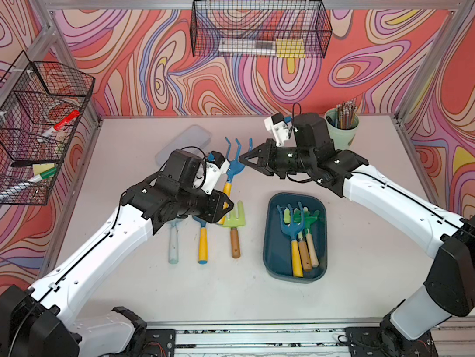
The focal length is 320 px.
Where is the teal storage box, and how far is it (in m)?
(277, 254), 0.869 m
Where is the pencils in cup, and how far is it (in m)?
(346, 111), 0.995 m
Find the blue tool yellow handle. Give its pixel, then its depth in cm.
(292, 229), 92.6 cm
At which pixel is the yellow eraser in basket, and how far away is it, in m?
(296, 45), 0.927 m
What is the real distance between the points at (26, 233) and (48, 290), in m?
0.558
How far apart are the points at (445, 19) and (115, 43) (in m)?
1.029
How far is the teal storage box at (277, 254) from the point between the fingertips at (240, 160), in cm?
29.2
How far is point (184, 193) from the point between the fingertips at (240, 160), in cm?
19.4
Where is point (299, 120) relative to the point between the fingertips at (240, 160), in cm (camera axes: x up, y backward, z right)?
8.5, 13.7, 11.6
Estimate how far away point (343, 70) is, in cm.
112.4
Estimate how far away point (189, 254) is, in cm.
89.1
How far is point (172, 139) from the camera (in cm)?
114.6
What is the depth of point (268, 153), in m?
0.687
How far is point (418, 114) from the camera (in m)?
1.164
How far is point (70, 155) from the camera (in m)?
1.094
